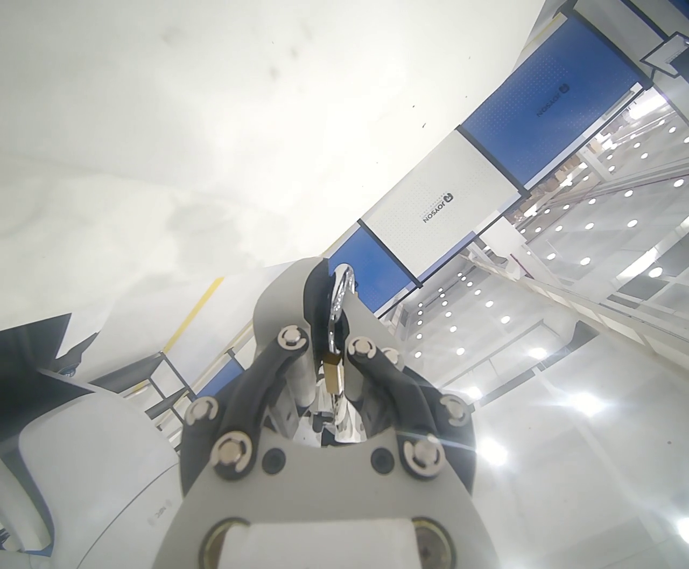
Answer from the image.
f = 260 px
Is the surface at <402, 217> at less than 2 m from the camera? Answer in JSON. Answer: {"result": false}
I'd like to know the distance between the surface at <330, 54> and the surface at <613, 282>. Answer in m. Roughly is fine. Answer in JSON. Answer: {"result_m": 5.5}
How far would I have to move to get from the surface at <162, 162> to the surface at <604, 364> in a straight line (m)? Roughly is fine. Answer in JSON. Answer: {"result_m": 5.1}
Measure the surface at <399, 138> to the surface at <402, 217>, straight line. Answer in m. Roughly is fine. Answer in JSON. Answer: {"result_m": 2.9}
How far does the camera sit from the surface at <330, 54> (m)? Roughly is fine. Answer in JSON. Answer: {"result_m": 0.2}
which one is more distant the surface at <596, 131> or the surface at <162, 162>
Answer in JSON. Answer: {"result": "surface at <596, 131>"}
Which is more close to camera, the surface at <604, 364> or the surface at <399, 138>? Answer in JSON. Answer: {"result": "surface at <399, 138>"}
